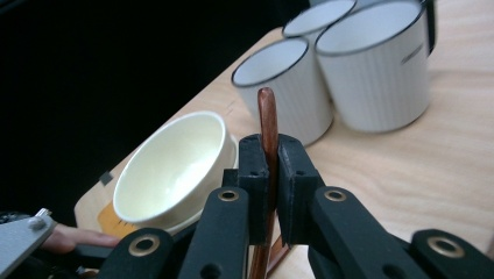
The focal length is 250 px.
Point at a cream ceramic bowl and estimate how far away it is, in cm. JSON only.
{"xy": [171, 173], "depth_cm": 27.9}
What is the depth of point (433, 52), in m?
0.294
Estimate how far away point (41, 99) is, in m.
1.024
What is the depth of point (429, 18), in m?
0.244
